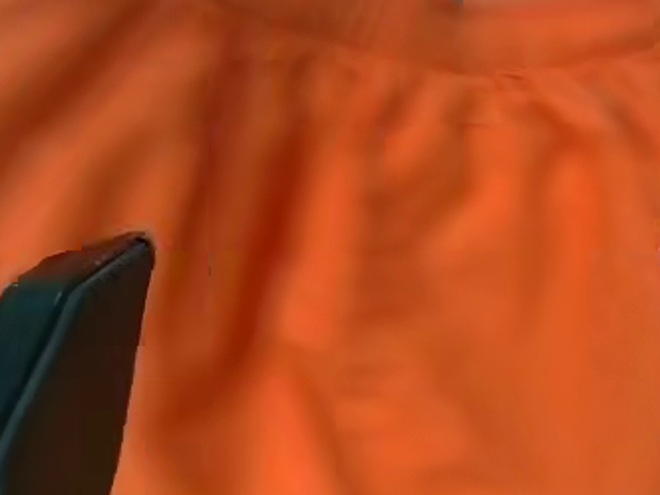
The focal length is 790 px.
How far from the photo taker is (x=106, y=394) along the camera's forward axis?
8.6 centimetres

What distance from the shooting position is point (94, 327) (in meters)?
0.081

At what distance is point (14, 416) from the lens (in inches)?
2.52

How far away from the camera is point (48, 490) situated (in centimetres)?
7.0

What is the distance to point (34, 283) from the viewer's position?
0.081 metres

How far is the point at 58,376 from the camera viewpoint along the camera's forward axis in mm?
71
